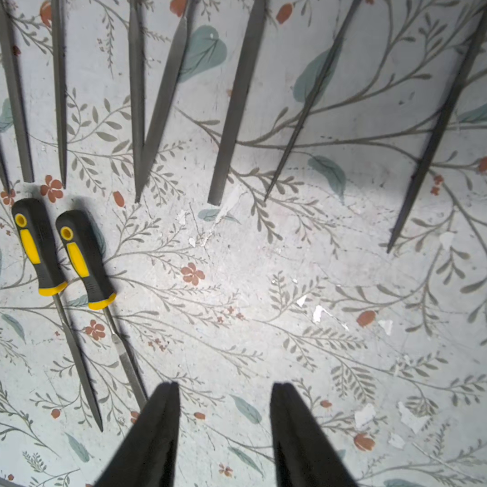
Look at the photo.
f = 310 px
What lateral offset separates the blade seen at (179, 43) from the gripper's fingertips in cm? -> Left: 2.7 cm
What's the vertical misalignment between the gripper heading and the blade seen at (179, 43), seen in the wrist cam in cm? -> Up: 9.5 cm
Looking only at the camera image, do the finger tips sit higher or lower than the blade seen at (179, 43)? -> Lower
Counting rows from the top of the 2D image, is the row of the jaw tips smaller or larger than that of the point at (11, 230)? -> Larger
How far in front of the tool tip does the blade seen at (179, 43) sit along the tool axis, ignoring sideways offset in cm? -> 11.8 cm
